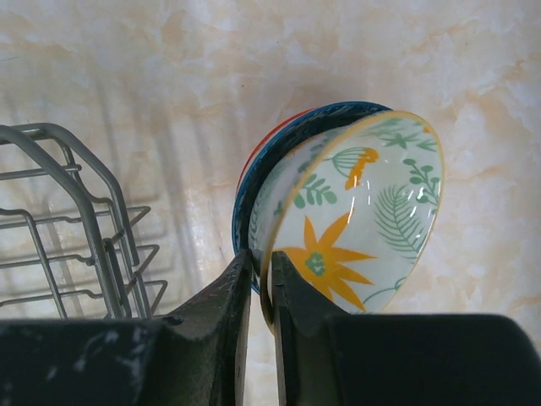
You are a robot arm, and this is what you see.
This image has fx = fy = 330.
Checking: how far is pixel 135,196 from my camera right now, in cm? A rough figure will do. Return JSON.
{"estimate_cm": 24}
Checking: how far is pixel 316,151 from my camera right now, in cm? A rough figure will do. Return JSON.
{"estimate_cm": 13}
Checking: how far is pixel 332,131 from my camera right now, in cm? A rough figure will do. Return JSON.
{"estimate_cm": 14}
